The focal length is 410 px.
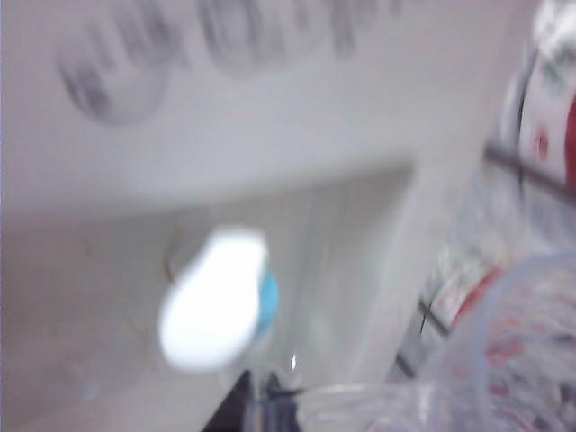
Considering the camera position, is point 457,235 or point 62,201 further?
point 457,235

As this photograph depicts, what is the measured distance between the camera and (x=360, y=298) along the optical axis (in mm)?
177

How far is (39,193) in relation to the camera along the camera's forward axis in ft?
0.276

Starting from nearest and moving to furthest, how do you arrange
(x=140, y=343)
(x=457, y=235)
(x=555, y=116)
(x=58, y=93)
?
(x=58, y=93), (x=140, y=343), (x=555, y=116), (x=457, y=235)

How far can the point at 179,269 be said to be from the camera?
6.56 inches

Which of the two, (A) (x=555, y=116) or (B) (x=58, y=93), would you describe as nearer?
(B) (x=58, y=93)

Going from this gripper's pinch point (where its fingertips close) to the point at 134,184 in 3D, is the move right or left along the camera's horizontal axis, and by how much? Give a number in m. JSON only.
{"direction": "left", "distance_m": 0.027}

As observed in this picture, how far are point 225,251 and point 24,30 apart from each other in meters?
0.064

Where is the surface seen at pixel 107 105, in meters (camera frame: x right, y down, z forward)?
(-0.037, -0.022, 0.080)

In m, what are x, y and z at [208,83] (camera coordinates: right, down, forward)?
(-0.018, -0.028, 0.086)

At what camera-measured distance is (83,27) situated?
2.83 inches

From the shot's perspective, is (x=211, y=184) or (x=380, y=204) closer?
(x=211, y=184)

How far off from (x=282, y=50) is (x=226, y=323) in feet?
0.200

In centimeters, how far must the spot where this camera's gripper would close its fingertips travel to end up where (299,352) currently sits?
14.0

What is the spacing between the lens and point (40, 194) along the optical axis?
85mm

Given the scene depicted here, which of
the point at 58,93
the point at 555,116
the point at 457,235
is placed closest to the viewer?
the point at 58,93

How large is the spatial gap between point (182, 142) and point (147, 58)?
0.061 ft

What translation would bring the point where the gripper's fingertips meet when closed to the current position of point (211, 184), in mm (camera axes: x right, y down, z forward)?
(-12, -46, 6)

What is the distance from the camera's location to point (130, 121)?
0.275ft

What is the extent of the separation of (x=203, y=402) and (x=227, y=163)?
178mm

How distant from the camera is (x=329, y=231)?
0.579 ft

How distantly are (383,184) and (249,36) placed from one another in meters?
0.077

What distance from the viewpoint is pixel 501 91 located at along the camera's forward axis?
0.132 meters

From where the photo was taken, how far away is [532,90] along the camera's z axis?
34.3 cm

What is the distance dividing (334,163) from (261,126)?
26 mm

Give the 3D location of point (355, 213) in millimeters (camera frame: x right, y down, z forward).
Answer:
(24, -1, 161)

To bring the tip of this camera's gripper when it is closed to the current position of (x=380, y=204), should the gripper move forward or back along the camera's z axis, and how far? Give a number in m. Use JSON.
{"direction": "forward", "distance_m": 0.055}
